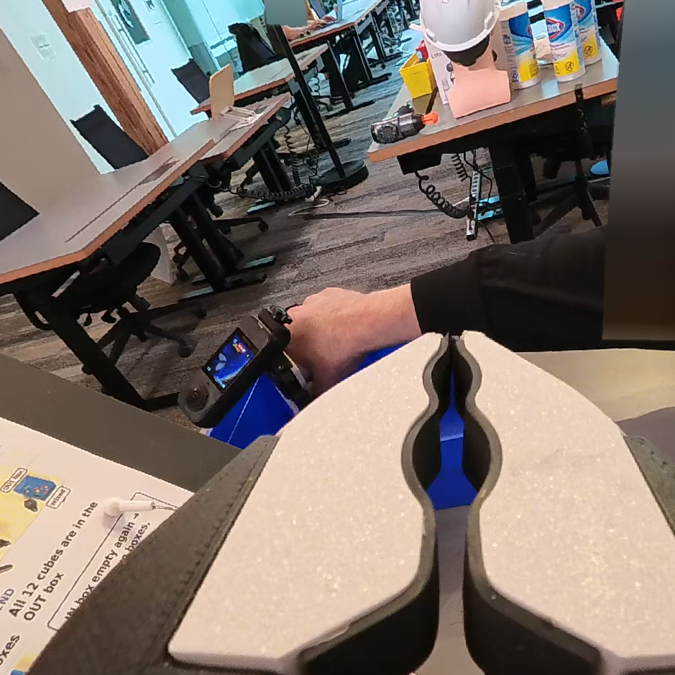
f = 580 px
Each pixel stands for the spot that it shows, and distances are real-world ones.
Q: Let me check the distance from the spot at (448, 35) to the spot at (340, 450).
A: 67.6 inches
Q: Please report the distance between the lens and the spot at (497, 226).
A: 113.2 inches
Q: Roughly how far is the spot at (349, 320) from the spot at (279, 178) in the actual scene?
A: 161.7 inches
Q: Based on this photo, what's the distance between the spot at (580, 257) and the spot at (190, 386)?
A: 14.7 inches
